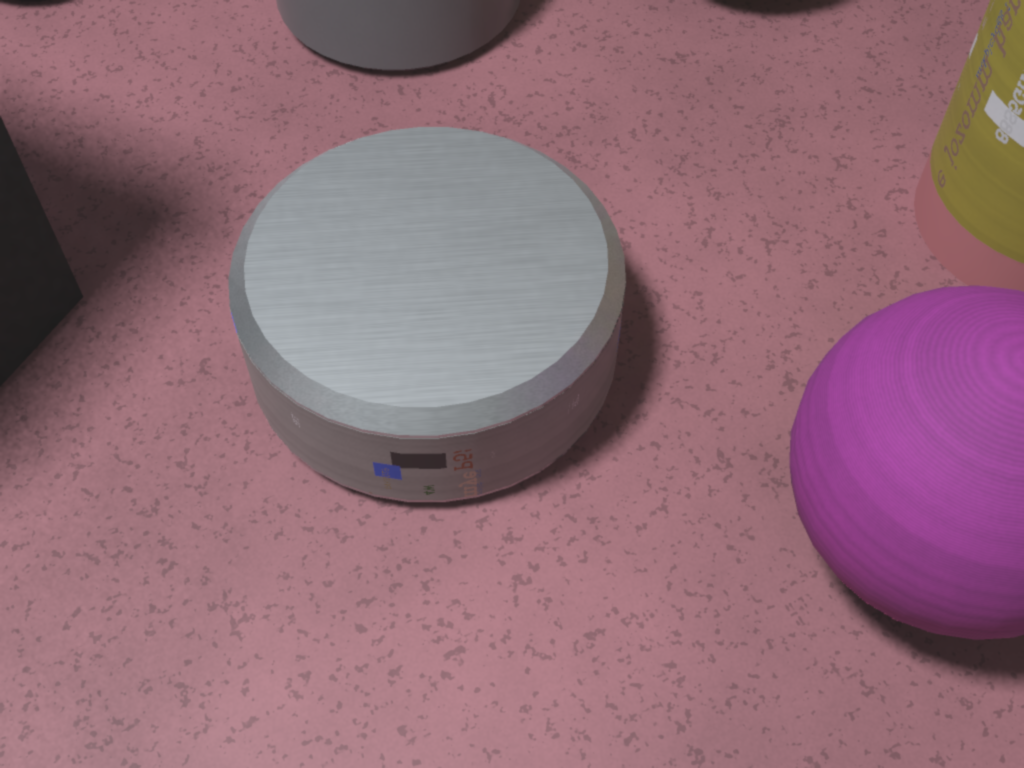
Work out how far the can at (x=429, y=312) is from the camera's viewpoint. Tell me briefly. Estimated at 25.3 centimetres.
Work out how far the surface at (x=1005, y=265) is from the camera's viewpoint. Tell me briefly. Estimated at 29.0 centimetres.
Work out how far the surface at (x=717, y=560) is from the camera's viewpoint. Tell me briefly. Estimated at 26.0 centimetres.
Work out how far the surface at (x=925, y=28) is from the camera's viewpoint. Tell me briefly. Estimated at 35.5 centimetres.
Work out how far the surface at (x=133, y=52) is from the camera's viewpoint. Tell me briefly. Estimated at 34.8 centimetres.
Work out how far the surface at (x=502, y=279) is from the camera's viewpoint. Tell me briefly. Estimated at 25.8 centimetres.
